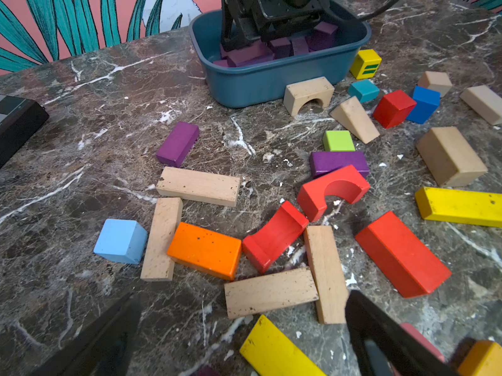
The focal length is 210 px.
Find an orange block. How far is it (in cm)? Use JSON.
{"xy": [203, 249], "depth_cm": 17.9}
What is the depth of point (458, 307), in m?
0.178
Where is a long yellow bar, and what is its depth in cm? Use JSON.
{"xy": [450, 205], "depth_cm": 21.0}
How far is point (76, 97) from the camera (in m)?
0.337
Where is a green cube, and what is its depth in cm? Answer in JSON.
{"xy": [337, 140], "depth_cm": 25.7}
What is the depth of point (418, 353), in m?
0.061
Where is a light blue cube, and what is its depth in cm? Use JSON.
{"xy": [122, 239], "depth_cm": 18.5}
